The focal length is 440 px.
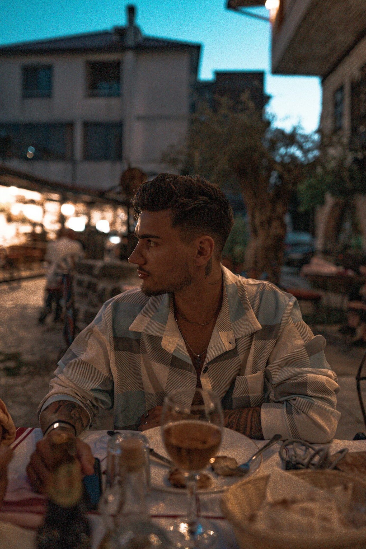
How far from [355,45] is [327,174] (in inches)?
157

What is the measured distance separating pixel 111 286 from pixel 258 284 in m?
4.27

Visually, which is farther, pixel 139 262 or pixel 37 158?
pixel 37 158

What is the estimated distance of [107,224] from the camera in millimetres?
16951

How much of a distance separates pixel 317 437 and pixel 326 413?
0.09 metres

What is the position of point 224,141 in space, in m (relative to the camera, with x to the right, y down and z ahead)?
(0.83, -2.67, 8.77)

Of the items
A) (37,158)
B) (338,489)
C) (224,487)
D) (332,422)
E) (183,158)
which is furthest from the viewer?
(37,158)

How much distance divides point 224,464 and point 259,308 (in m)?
0.83

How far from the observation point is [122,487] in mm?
808

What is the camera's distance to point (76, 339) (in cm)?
183

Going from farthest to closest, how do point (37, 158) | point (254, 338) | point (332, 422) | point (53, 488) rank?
point (37, 158), point (254, 338), point (332, 422), point (53, 488)

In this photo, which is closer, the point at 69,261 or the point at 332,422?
the point at 332,422

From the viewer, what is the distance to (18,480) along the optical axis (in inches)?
45.6

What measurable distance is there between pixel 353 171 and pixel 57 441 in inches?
440

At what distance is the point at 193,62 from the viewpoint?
2259 centimetres

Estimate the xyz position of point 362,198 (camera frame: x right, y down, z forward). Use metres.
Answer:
(4.79, -2.04, 11.70)

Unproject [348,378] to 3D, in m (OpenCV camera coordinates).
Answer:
(1.85, 1.16, 4.95)

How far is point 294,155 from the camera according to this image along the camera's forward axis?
834 centimetres

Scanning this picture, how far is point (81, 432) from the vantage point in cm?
154

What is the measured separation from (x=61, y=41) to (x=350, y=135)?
1928 cm

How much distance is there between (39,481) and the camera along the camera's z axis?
1122 millimetres

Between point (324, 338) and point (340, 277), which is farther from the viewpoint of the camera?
point (340, 277)

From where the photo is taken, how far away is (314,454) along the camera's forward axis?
4.06 feet
